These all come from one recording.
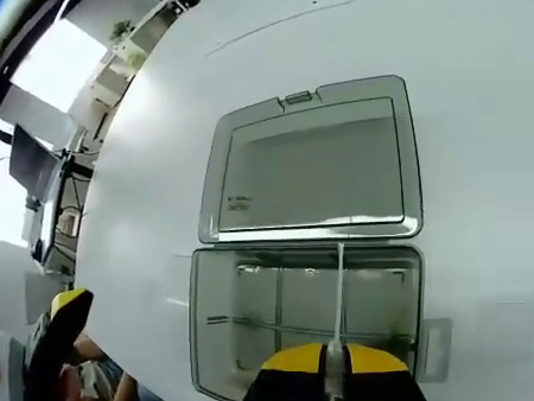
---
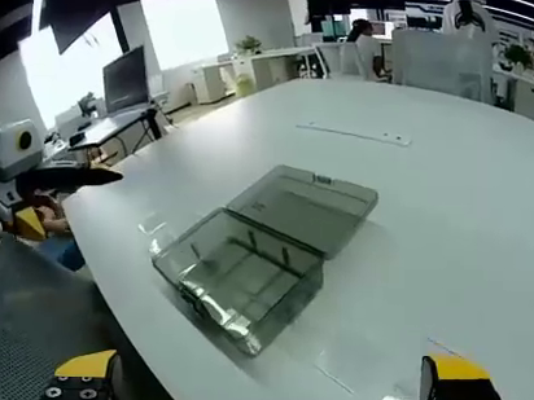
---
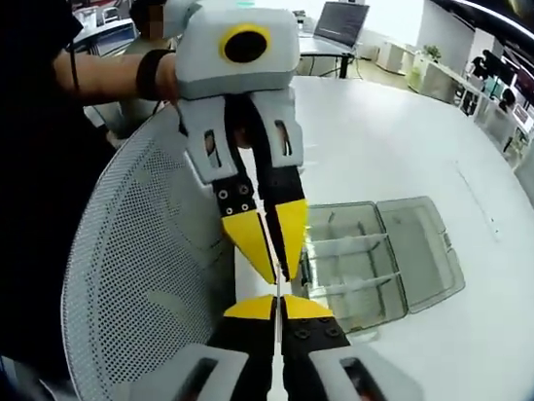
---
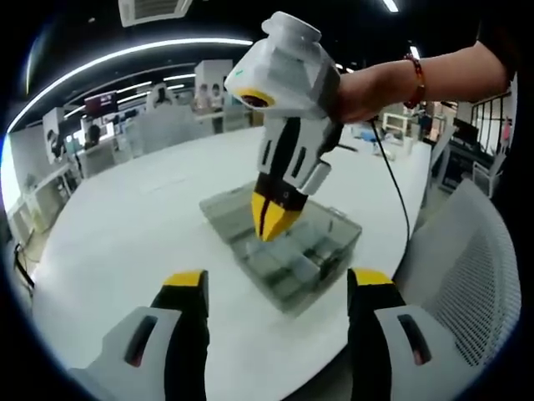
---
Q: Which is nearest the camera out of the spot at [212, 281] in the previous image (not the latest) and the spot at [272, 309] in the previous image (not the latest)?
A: spot at [272, 309] in the previous image (not the latest)
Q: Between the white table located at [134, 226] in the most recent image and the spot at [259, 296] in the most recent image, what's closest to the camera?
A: spot at [259, 296] in the most recent image
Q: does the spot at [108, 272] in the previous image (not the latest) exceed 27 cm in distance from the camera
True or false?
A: false
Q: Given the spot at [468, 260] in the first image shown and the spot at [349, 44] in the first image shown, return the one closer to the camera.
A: spot at [468, 260] in the first image shown
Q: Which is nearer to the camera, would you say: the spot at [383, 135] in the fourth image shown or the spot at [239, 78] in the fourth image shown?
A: spot at [239, 78] in the fourth image shown
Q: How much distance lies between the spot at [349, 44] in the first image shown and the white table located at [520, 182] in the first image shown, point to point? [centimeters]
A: 23.5
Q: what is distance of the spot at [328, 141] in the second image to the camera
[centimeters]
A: 57.8
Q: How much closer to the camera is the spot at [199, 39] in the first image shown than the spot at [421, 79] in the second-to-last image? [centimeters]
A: 192.7
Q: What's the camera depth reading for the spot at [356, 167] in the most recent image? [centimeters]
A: 56.6
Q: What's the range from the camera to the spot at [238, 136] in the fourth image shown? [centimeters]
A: 101.1
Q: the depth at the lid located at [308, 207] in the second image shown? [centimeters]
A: 34.7
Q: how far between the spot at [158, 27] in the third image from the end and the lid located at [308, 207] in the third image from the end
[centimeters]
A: 509.5
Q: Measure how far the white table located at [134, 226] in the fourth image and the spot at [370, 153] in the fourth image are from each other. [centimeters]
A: 89.9
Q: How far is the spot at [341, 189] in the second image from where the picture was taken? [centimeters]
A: 34.7
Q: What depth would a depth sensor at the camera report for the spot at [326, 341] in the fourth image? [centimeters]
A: 14.1
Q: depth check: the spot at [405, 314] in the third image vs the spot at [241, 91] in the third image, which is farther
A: spot at [405, 314] in the third image
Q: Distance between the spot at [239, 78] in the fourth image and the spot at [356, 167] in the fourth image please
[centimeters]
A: 55.6
